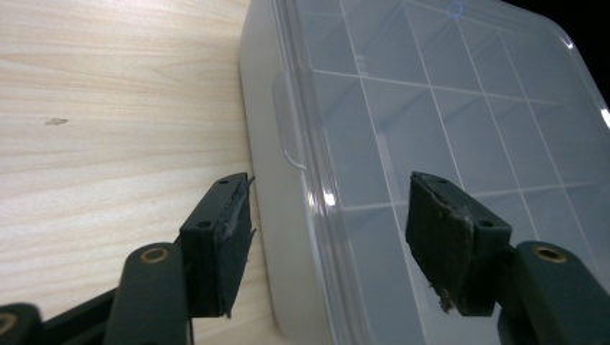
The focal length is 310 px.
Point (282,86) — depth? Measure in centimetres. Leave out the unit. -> 13.9
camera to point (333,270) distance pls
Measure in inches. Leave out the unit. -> 4.4
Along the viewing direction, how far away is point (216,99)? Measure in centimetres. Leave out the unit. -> 20.7
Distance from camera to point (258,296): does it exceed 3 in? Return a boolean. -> True
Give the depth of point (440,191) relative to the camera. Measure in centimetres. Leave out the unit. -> 8.7
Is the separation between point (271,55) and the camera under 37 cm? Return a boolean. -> True
